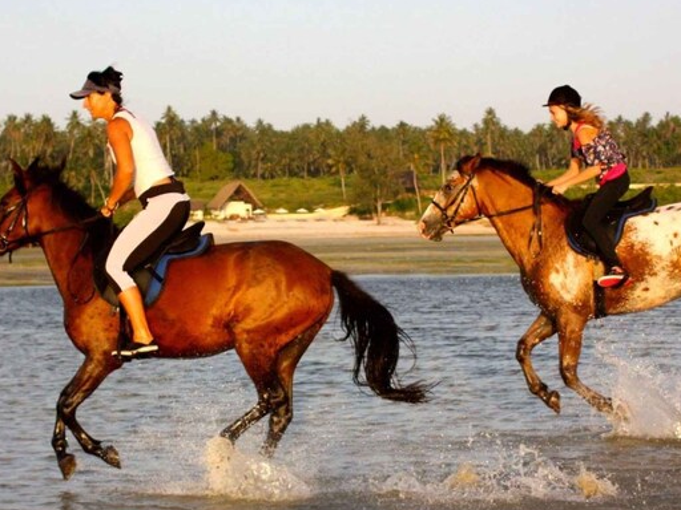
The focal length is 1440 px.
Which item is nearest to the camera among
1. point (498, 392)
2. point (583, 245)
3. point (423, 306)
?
point (583, 245)

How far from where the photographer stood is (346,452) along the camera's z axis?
11.4 m

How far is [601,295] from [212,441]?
3.61 metres

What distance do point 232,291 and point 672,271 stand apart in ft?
13.1

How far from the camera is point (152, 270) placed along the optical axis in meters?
9.97

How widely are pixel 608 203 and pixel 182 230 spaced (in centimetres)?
357

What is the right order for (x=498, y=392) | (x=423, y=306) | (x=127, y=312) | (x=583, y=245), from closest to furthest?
(x=127, y=312)
(x=583, y=245)
(x=498, y=392)
(x=423, y=306)

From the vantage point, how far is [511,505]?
29.9 ft

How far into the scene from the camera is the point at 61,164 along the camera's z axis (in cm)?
1036

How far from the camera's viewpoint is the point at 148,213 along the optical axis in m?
9.92

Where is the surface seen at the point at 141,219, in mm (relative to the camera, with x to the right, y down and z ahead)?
(-1382, -245, 10005)

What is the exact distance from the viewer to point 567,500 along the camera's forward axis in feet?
30.2

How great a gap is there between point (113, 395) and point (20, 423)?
6.69ft

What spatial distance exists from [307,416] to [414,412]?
3.32ft

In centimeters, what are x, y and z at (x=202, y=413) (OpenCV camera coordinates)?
(-131, 151, 1367)

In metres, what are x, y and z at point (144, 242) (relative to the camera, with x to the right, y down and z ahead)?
(-1.35, -0.09, 9.92)

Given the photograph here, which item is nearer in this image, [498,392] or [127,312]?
[127,312]

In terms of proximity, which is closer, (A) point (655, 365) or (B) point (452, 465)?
(B) point (452, 465)

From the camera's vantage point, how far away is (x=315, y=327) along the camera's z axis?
10332 millimetres

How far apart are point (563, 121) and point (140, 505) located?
4.78m

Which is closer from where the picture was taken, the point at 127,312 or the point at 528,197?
the point at 127,312

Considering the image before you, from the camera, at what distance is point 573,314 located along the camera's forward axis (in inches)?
458

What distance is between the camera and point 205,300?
10.0m
